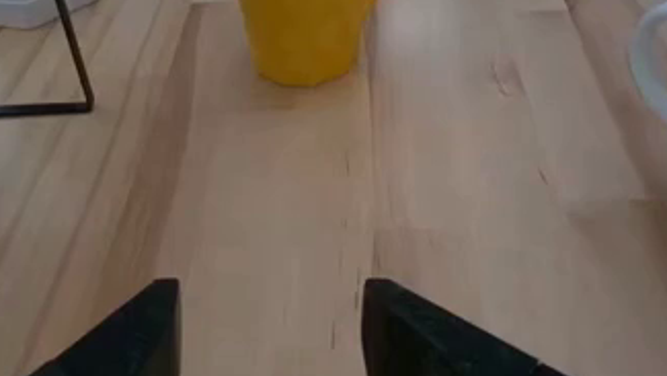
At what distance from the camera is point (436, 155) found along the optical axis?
38.8cm

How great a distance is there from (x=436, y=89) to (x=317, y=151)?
9.2cm

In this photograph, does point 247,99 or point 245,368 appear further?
point 247,99

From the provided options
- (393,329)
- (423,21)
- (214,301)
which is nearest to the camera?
(393,329)

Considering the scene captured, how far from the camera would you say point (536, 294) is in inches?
12.45

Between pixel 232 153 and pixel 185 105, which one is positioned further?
pixel 185 105

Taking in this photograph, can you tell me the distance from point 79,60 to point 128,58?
0.243ft

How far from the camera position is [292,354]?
29.4 cm

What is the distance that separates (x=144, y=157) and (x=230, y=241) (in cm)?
9.3

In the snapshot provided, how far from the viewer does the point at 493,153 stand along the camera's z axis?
1.270 feet

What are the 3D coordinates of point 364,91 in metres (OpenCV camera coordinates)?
(0.018, -0.062, 0.436)

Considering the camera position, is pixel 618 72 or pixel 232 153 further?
pixel 618 72

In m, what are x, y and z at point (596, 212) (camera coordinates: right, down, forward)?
(0.127, 0.012, 0.352)

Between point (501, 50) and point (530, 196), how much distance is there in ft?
0.458

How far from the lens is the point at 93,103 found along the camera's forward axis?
0.439m

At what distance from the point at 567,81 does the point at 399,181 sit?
13.7 centimetres

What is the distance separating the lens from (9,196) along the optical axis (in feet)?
1.223

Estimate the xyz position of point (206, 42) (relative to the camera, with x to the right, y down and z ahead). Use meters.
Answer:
(-0.096, -0.109, 0.492)

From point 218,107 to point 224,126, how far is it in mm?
21

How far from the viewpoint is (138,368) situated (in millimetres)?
70

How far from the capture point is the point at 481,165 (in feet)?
1.248

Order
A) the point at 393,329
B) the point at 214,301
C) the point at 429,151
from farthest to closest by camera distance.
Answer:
the point at 429,151, the point at 214,301, the point at 393,329

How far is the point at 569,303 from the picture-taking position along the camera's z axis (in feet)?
1.025
